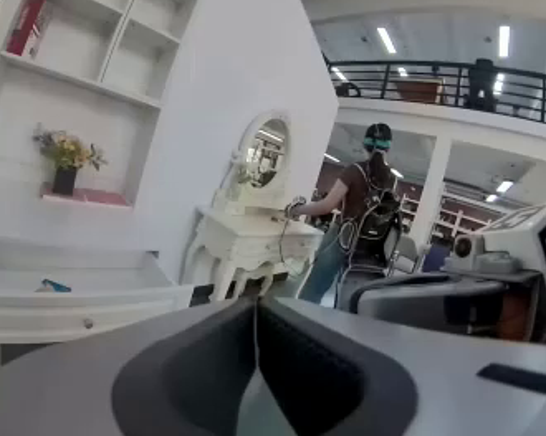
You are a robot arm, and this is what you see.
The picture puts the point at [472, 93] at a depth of 3.37 m.
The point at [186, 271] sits 1.73 m from the camera.
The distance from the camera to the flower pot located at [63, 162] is 0.79 m.
